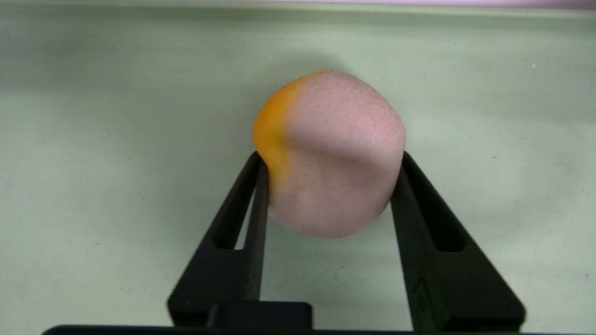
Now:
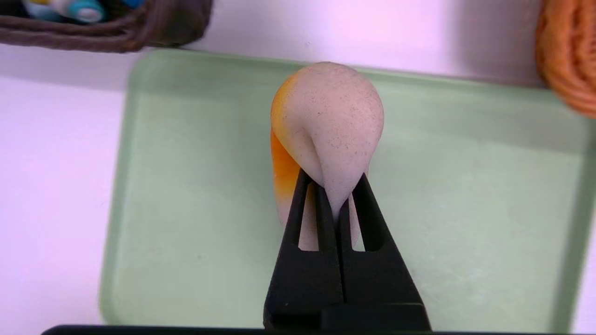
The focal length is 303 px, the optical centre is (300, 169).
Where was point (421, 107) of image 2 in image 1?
[464, 68]
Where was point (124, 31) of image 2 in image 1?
out of view
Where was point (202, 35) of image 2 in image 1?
out of view
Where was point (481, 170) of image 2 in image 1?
[572, 171]
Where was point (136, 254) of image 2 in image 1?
out of view
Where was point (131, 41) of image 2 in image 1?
out of view
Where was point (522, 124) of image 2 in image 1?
out of view
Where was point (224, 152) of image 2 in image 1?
[117, 183]
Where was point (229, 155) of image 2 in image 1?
[127, 188]
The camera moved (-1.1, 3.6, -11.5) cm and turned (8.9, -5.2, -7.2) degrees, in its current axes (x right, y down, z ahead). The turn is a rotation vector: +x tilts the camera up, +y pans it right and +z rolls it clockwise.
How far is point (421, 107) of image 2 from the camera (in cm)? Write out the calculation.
Same point in image 1: (464, 68)
Lens distortion: small
Corrected for the turn = (464, 68) rotated by (-8.9, 5.2, 7.2) degrees = (504, 137)
Disparity in x = 504 - 421 = 83 px
Pixels from centre = 504 - 300 = 204 px
Depth = (focal length * move right - pixels from centre * move ahead) / disparity = (303 * (-1.1) - 204 * (-11.5)) / 83 = (-333.3 - (-2346)) / 83 = 2012.7 / 83 = 24.2 cm
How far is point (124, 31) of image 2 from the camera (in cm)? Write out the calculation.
Same point in image 1: out of view, so can't triangulate
Estimated depth ≈ 18.6 cm
